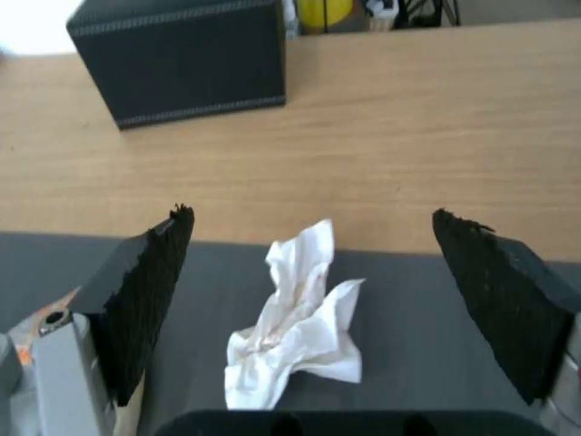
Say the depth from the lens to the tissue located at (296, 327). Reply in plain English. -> The tissue located at (296, 327) appears at a camera distance of 0.187 m.
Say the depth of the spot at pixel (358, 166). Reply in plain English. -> The spot at pixel (358, 166) appears at a camera distance of 0.278 m.
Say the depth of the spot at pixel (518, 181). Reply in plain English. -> The spot at pixel (518, 181) appears at a camera distance of 0.253 m.
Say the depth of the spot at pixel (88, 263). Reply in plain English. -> The spot at pixel (88, 263) appears at a camera distance of 0.256 m.
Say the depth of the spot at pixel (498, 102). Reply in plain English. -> The spot at pixel (498, 102) appears at a camera distance of 0.303 m.
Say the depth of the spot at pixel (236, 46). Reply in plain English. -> The spot at pixel (236, 46) appears at a camera distance of 0.288 m.
